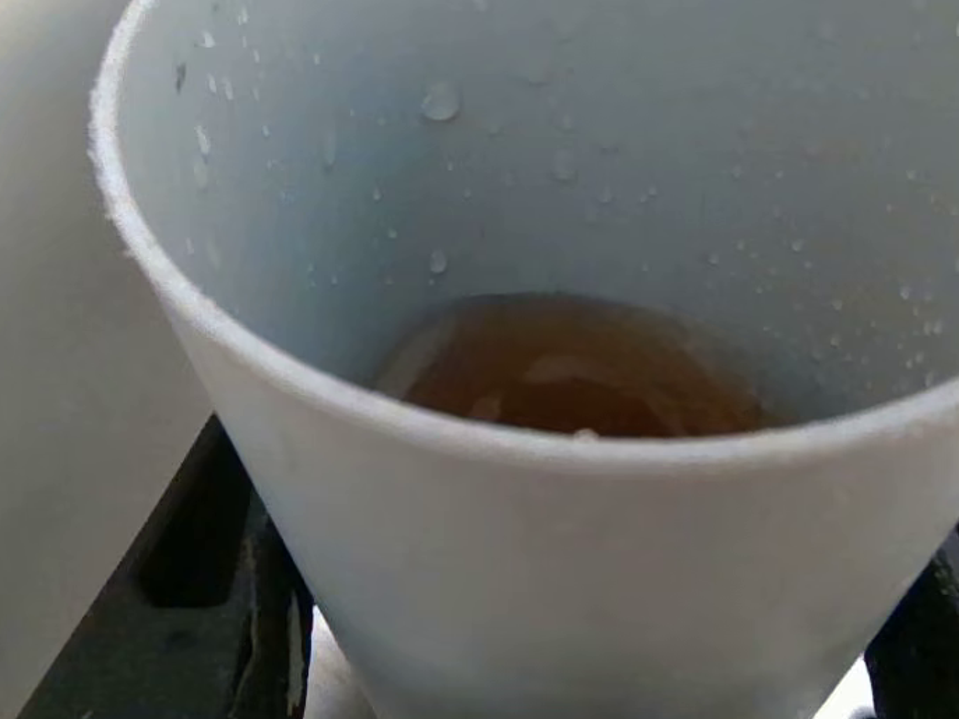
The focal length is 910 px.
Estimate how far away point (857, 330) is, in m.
0.105
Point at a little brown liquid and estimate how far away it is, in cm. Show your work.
Position in the image: (536, 355)
Endpoints: (396, 347), (745, 382)
Span in the image = sqrt((745 - 396)^2 + (382 - 347)^2) = 351 px
True span ≈ 4.8 cm
Distance from the camera = focal length * true span / span in the image = 910 * 4.8 / 351 = 12.4 cm
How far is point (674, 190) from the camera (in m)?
0.116
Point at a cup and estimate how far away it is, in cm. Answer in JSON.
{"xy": [747, 92], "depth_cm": 10.4}
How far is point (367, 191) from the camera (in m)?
0.109
